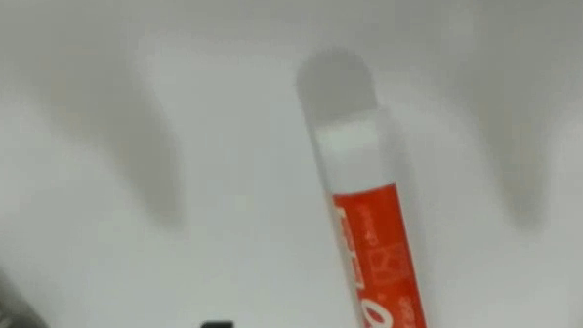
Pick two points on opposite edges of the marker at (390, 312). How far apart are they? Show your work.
Actual size ≈ 1.6 cm
Opposite edges: (361, 318), (421, 306)
Apparent size = √((421 - 361)² + (318 - 306)²) = 61 px
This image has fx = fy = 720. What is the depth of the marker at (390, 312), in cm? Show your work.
Distance = focal length × actual size / apparent size = 720 × 1.6 / 61 = 18.9 cm
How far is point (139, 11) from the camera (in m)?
0.17
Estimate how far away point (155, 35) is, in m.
0.17
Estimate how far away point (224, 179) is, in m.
0.18
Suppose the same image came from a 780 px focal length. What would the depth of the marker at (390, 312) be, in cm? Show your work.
Distance = focal length × actual size / apparent size = 780 × 1.6 / 61 = 20.5 cm
